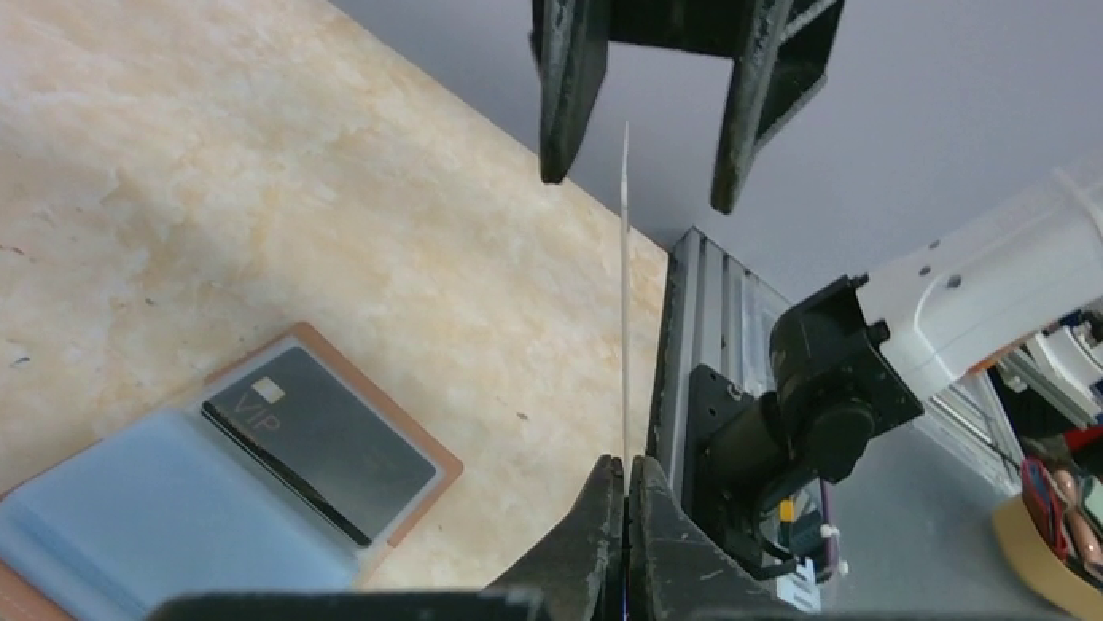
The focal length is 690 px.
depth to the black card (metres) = 0.29
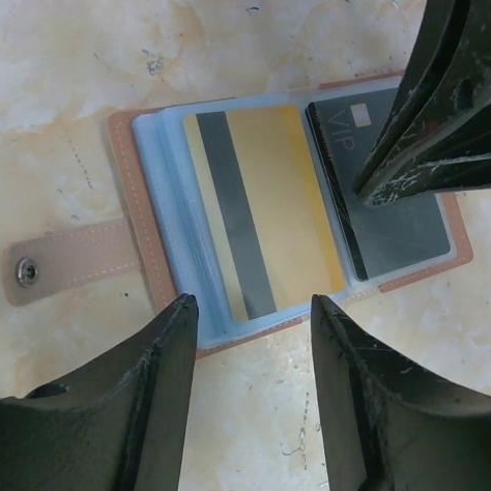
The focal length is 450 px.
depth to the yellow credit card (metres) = 0.19
